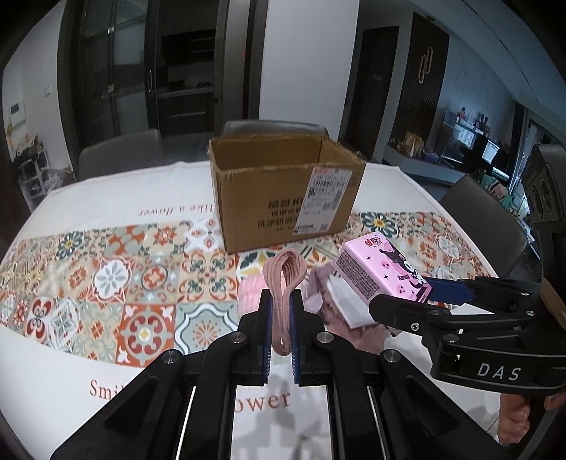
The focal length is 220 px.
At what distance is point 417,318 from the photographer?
9.3 centimetres

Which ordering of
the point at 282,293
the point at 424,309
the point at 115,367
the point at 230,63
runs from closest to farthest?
1. the point at 424,309
2. the point at 282,293
3. the point at 115,367
4. the point at 230,63

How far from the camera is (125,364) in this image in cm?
19.6

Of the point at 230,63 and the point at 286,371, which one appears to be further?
the point at 230,63

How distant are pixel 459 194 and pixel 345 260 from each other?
0.73 meters

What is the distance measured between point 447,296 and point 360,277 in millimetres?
80

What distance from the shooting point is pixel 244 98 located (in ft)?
4.02

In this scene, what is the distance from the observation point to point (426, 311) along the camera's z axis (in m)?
0.09

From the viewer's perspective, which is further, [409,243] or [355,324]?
[409,243]

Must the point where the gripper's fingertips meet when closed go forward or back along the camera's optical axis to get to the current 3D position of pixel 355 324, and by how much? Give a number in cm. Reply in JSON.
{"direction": "forward", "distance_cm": 10.2}

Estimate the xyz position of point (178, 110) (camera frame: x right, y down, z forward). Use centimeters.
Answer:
(-151.4, -193.8, 256.3)

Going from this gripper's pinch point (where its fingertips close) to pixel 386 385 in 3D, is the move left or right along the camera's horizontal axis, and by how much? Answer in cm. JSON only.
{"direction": "right", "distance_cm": 3.6}

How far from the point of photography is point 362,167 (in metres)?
0.32

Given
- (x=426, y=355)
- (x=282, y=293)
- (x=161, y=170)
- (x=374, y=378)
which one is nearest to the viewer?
(x=374, y=378)

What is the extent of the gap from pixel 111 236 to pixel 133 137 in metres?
0.42

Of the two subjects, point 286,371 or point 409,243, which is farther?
point 409,243

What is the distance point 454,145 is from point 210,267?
140.52 inches

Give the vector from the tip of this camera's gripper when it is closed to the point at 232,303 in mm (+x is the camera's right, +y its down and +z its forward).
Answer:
(-66, 52, 160)

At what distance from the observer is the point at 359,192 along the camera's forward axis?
54.9 cm

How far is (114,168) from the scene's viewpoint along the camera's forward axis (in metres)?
0.56

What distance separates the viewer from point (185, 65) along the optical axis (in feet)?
7.71

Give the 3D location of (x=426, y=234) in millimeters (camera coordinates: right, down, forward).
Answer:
(356, -14, 446)

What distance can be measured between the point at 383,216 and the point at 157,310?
1.635 feet

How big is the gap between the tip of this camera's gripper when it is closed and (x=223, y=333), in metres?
0.17

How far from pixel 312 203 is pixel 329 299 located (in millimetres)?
150

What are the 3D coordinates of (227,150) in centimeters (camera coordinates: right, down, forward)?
(-9.7, -16.3, 36.4)

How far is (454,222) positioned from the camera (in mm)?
496
